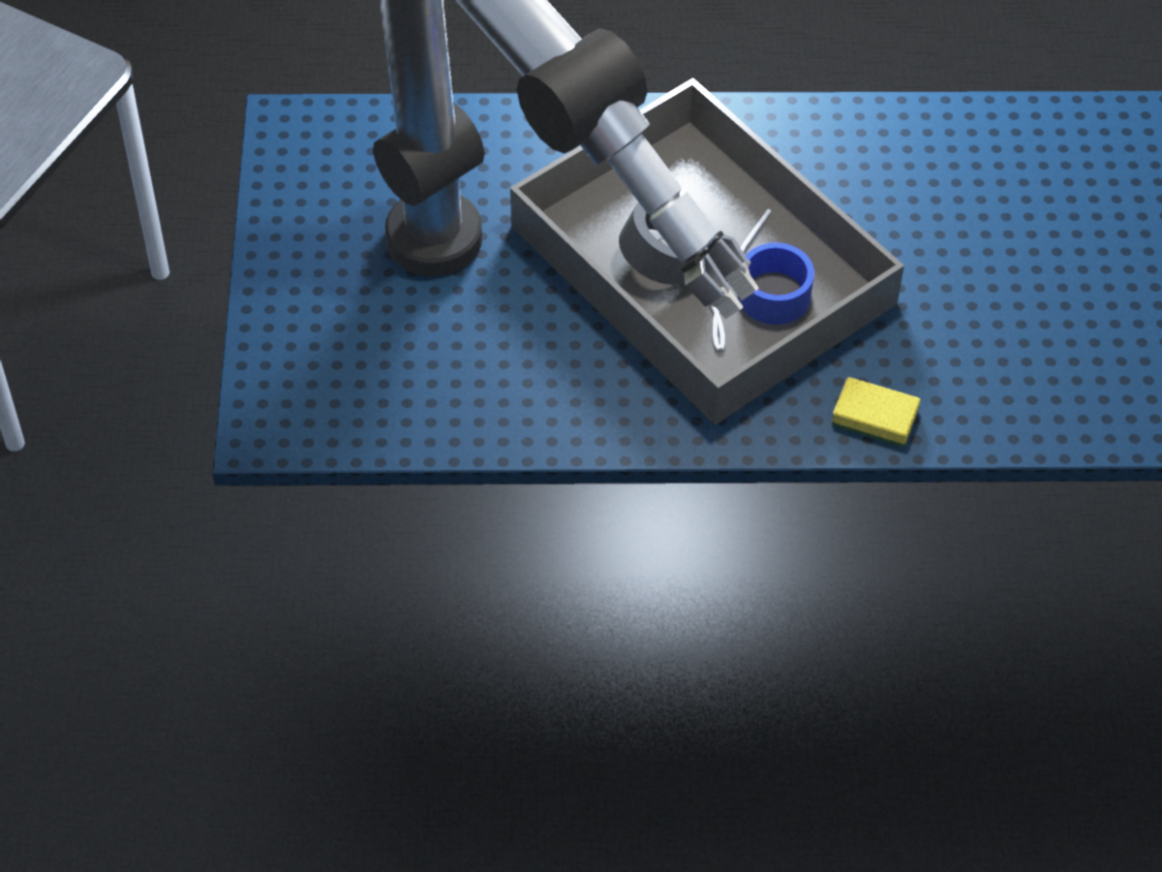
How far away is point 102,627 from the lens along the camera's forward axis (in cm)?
361.7

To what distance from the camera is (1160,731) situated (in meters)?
3.53

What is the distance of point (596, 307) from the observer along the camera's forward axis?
3.15 metres

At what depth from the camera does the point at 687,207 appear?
2651 millimetres

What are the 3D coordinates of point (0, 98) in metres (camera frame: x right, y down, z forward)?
(-0.822, -0.478, 3.588)

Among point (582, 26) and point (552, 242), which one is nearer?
point (552, 242)

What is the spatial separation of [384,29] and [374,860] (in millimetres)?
1152

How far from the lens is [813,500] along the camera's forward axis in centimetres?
375.2

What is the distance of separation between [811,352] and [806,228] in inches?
8.35

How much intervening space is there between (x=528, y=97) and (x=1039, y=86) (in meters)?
1.82

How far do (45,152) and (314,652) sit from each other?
794mm

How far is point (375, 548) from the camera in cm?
369.7

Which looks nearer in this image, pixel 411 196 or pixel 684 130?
pixel 411 196

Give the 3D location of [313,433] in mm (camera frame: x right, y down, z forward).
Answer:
(-321, -3, 3041)

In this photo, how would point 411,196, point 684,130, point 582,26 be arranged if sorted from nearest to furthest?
point 411,196 < point 684,130 < point 582,26

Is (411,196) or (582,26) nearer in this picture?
(411,196)

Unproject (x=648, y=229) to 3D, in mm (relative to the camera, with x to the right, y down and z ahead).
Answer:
(83, -255, 3120)

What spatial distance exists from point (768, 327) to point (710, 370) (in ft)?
0.33

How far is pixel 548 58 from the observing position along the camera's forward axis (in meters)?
2.62

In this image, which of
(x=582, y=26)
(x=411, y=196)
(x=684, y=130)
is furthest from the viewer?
(x=582, y=26)

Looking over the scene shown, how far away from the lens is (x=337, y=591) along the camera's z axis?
3654 millimetres

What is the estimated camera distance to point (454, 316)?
10.325 ft

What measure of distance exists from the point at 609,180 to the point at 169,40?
51.21 inches
